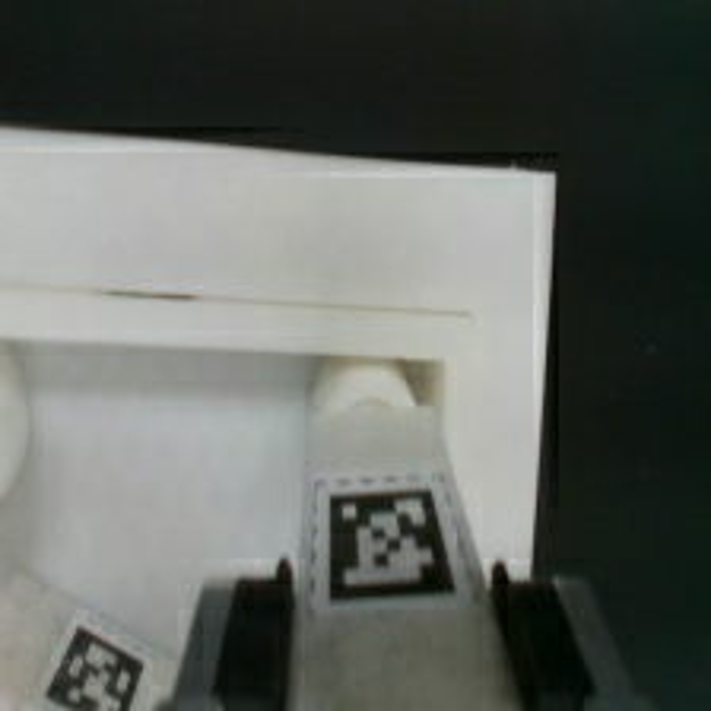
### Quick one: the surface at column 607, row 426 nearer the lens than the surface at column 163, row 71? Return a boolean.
false

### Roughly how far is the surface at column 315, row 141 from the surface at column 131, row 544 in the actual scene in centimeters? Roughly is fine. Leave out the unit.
9

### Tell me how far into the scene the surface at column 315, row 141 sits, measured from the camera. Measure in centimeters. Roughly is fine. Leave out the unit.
15

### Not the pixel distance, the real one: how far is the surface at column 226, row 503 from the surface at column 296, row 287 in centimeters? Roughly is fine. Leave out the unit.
5

